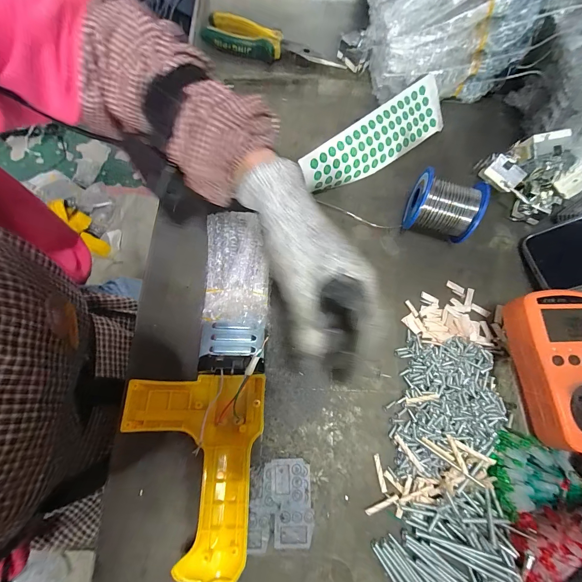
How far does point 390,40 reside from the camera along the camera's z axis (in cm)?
35.4

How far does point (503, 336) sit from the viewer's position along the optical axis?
30.0 centimetres

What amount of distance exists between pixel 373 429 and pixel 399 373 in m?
0.06

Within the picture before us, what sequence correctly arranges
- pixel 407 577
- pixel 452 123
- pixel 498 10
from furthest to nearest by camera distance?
pixel 452 123 → pixel 498 10 → pixel 407 577

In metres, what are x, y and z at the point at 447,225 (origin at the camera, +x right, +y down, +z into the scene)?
(0.167, -0.068, 0.316)

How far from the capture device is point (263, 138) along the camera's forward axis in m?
0.23

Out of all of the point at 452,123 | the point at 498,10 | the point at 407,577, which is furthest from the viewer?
the point at 452,123

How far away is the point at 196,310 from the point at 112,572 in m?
0.23

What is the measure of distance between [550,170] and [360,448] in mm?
359

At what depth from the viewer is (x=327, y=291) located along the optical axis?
0.21 meters

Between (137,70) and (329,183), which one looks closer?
(137,70)

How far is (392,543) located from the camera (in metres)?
0.24

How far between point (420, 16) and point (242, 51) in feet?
0.73

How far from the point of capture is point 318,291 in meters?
0.21

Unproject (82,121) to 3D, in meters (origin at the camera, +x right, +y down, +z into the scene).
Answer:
(-0.186, -0.150, 0.274)

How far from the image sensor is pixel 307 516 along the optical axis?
0.25 m

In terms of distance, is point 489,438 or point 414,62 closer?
point 489,438

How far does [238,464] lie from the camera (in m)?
0.24

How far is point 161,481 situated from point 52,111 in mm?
331

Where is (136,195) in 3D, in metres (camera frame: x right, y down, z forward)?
(-0.631, -0.384, 1.242)

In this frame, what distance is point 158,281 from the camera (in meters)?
0.31

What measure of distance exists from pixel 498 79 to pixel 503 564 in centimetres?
52.1
